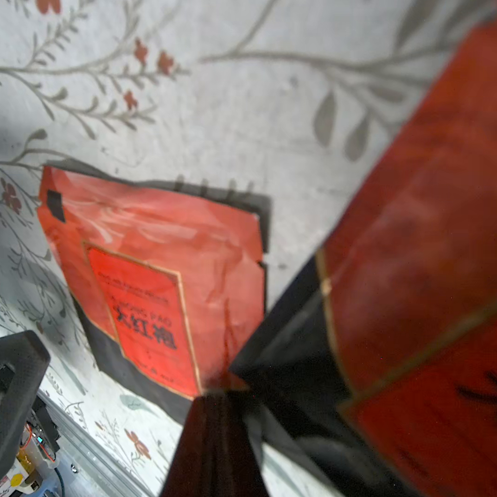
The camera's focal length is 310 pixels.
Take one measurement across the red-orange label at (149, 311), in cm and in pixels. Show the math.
Actual size ≈ 4.7 cm
Edge pixels: (130, 258), (179, 393)
Size in the image = √((179 − 130)² + (393 − 258)²) = 144 px
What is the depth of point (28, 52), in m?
0.08
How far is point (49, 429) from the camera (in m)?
0.30
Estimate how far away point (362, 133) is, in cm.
4.4
